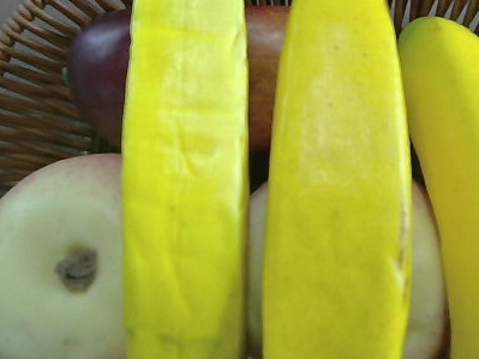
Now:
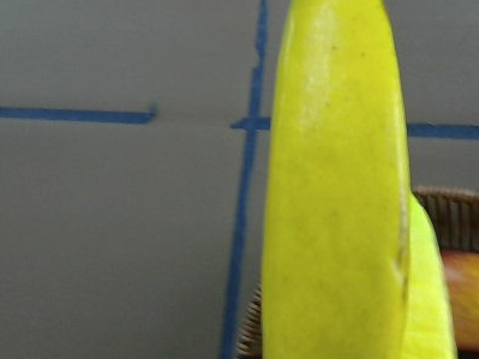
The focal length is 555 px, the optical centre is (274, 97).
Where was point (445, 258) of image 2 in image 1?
[253, 9]
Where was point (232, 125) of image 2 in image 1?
out of view
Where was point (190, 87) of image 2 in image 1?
out of view
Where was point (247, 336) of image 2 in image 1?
out of view
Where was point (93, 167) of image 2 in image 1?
out of view
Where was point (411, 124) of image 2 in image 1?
out of view
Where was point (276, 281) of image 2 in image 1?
moved
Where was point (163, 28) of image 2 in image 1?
out of view
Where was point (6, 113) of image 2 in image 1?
out of view
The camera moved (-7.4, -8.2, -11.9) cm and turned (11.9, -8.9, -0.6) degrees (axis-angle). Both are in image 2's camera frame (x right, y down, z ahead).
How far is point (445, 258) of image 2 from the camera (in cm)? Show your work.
In image 1: (253, 9)
Lens distortion: small
Without the rotation = (253, 9) rotated by (-11.9, 8.9, 0.6) degrees = (340, 125)
Parallax in y = 125 - 258 = -133 px
Pixels from centre = 125 - 97 = 28 px
Depth = (focal length × move down - pixels from centre × move ahead) / parallax = (555 × (-8.2) - 28 × (-11.9)) / (-133) = (-4551 - (-333.2)) / (-133) = -4217.8 / (-133) = 31.7 cm
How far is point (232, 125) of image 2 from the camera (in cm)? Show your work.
In image 1: out of view, so can't triangulate
Estimated depth ≈ 43.6 cm
